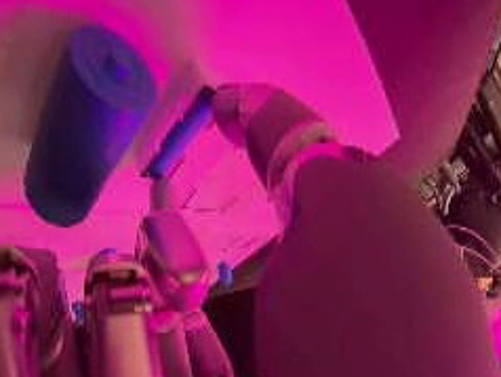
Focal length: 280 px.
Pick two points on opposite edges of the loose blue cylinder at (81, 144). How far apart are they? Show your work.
Real size: about 6.3 cm
Edge pixels: (51, 221), (123, 40)
Apparent size = sqrt((123 - 51)^2 + (221 - 40)^2) = 195 px
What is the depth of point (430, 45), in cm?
18.2
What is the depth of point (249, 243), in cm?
38.2
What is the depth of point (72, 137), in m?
0.080
